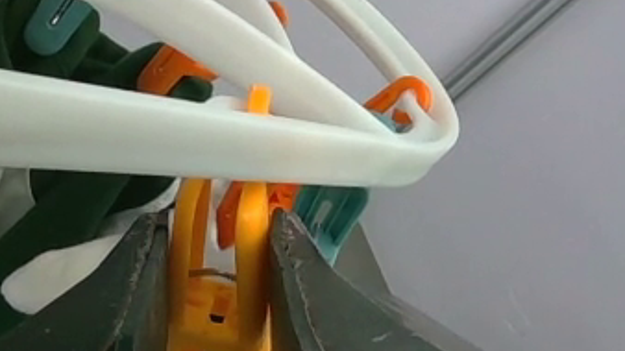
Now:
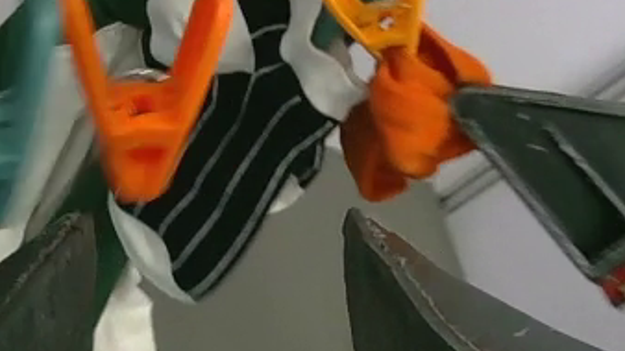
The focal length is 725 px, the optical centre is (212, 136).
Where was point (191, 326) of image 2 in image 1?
hidden
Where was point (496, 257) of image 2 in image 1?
[401, 224]
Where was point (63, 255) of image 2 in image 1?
on the gripper
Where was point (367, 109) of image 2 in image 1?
moved
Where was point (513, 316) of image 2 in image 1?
on the gripper
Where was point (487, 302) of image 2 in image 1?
on the gripper
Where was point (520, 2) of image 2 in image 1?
out of view
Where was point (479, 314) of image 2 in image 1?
on the gripper
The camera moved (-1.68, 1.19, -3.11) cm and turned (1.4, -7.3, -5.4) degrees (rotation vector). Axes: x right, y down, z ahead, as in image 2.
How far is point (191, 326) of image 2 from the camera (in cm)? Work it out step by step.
Same point in image 1: hidden, so can't triangulate
Estimated depth ≈ 72.8 cm
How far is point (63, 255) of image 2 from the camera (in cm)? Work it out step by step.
Same point in image 1: it moves with the camera, so can't triangulate
Estimated depth ≈ 11.9 cm
